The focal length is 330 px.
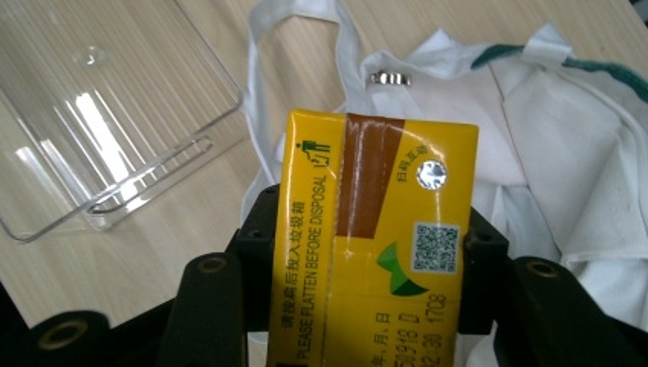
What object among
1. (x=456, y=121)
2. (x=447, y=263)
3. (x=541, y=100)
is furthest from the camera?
(x=456, y=121)

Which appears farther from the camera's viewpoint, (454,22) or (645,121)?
(454,22)

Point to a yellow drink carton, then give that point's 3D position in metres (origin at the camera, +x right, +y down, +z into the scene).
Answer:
(375,245), at (0.011, 0.013, 0.072)

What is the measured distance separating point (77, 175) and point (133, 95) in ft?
0.255

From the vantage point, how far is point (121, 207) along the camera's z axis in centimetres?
26.4

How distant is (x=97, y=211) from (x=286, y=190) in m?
0.257

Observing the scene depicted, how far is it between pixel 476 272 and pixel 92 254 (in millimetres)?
288

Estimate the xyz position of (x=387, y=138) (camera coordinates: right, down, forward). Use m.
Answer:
(0.014, -0.010, 0.072)

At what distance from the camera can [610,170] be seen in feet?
0.660

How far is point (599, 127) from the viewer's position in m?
0.214

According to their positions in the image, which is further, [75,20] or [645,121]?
[75,20]

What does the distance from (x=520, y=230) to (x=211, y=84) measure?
285mm

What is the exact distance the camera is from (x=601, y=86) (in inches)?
8.66

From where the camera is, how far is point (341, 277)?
7.2cm

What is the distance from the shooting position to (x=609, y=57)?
30.8 cm

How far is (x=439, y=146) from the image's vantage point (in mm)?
72

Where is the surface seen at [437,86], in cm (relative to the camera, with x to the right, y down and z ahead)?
(9.4, -8.0, 27.3)

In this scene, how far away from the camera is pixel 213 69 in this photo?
0.281 metres
